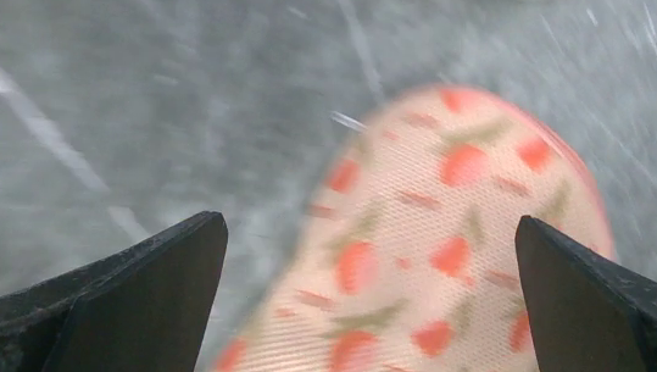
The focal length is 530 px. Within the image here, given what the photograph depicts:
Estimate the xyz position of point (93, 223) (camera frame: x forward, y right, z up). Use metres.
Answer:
(0.317, -0.133, -0.021)

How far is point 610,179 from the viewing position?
361mm

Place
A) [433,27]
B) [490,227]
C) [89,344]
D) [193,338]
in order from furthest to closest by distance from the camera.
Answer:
[433,27] > [490,227] > [193,338] > [89,344]

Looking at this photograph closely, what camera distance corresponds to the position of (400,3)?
1.166 ft

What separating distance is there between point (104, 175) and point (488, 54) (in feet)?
0.852

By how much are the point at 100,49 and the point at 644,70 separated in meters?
0.381

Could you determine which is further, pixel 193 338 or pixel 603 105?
pixel 603 105

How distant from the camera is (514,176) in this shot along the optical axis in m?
0.290

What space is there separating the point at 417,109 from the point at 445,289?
0.103 metres

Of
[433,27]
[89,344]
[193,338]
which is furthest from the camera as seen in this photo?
[433,27]

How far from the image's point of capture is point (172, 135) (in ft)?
1.075

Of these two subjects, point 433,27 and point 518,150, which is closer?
point 518,150

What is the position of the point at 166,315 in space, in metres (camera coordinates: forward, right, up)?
(0.116, -0.034, -0.027)

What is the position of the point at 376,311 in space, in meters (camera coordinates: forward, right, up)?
(0.281, 0.026, -0.066)

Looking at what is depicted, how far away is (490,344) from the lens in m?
0.283

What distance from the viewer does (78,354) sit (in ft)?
0.281

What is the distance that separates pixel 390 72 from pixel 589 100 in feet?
0.498

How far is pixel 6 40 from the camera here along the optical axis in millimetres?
322

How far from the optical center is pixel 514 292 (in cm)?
28.6

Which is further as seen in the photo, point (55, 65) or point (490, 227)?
point (55, 65)

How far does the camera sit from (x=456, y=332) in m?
0.279

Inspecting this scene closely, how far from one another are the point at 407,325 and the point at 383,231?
0.051 metres

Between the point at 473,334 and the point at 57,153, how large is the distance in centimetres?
25.6
